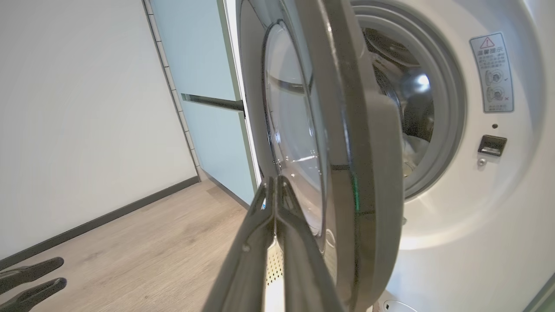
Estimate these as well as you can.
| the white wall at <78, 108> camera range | 784 mm |
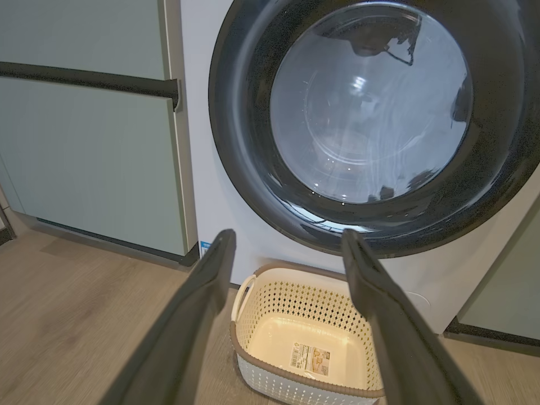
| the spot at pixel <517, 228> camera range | 414 mm |
